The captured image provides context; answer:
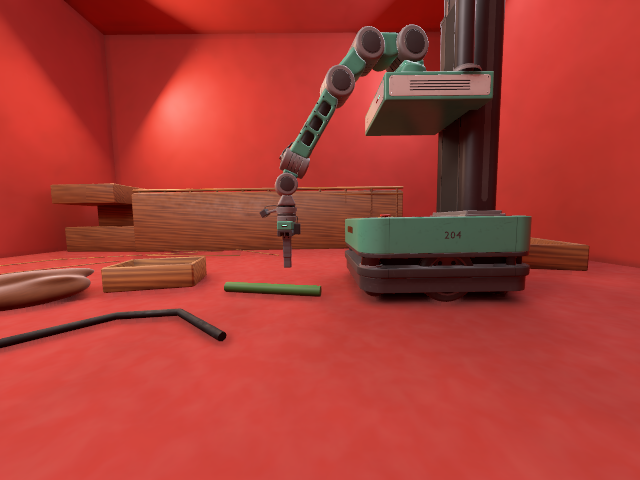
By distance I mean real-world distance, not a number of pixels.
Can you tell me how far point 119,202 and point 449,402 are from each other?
2.61 meters

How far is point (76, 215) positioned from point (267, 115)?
2.19 meters

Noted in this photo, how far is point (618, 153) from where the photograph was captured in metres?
1.20

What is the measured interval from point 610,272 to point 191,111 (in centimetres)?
361.6

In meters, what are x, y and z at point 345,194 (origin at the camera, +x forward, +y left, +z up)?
(2.020, -0.218, 0.388)

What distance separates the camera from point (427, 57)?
269.1cm

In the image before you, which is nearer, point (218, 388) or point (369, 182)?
point (218, 388)

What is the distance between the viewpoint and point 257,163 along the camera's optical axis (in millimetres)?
2776

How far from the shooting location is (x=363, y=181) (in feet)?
9.19

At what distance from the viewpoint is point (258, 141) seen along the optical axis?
275.5 cm

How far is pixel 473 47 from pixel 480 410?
887mm

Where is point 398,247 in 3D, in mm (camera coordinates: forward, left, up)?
(667, -221, -21)

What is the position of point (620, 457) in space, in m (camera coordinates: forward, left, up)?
(0.244, -0.309, -0.224)

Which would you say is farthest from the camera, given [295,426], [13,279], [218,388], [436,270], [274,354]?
[13,279]

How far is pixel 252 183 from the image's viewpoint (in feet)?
9.17

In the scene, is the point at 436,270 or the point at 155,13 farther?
the point at 155,13

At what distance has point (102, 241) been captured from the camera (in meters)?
2.07

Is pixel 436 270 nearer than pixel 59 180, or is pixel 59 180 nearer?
pixel 436 270

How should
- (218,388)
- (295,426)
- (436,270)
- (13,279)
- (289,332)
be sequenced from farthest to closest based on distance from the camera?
1. (13,279)
2. (436,270)
3. (289,332)
4. (218,388)
5. (295,426)

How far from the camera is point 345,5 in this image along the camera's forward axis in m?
2.33

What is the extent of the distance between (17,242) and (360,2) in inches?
143.55

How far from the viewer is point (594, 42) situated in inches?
51.10

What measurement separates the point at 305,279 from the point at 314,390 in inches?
25.92
